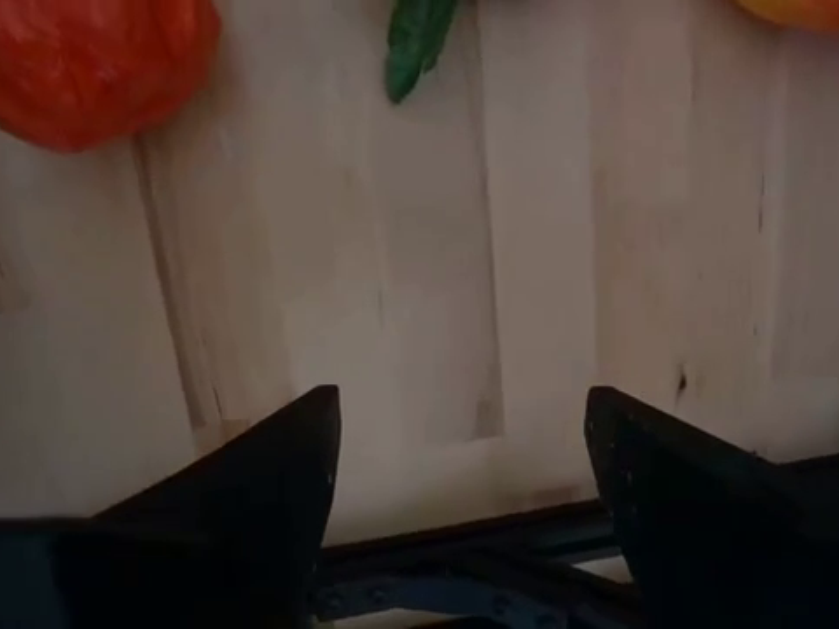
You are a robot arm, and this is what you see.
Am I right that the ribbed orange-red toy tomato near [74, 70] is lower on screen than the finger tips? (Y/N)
N.
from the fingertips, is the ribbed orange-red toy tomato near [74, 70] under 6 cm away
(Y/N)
N.
